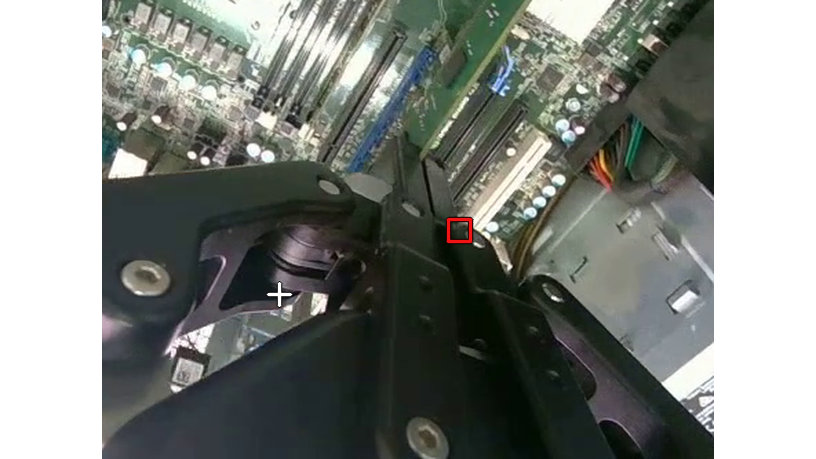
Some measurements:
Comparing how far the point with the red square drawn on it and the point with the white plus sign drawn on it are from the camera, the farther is the point with the red square drawn on it.
